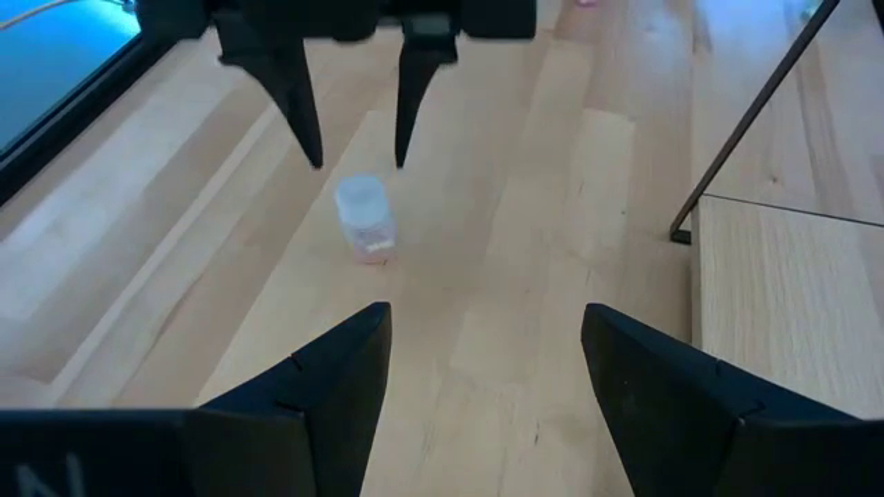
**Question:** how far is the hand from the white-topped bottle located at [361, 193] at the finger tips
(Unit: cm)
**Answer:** 19.5 centimeters

